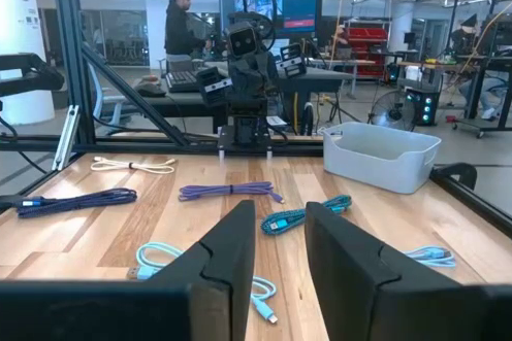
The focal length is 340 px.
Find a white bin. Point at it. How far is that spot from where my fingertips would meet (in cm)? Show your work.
Where the fingertips would meet: at (281, 215), depth ~ 10.9 cm
White bin: at (366, 143), depth ~ 74.2 cm
Forward = object depth - fingertip depth = 74.2 - 10.9 = 63.3 cm
Right of the fingertips ~ 24.9 cm
Down from the fingertips ~ -4.9 cm
Total distance = sqrt(forward**2 + right**2 + down**2) = sqrt(63.3**2 + 24.9**2 + (-4.9)**2) = 68.2 cm
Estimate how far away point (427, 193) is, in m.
0.602
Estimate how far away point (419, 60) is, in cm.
475.5
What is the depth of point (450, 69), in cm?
447.5
